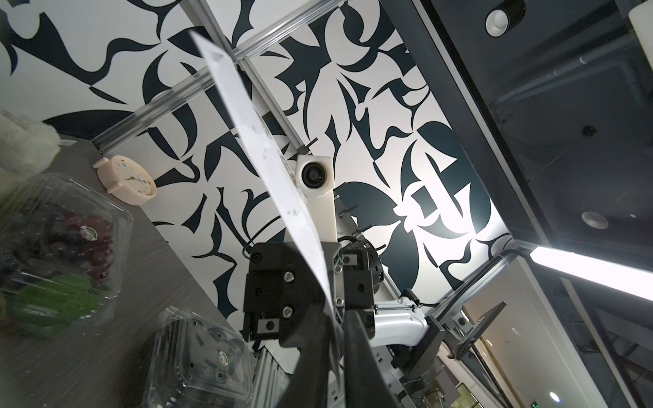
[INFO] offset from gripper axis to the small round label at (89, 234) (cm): 36 to the left and 11 down
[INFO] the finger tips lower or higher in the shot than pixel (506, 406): higher
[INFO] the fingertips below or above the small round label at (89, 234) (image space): below
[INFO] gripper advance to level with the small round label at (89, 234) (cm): 21
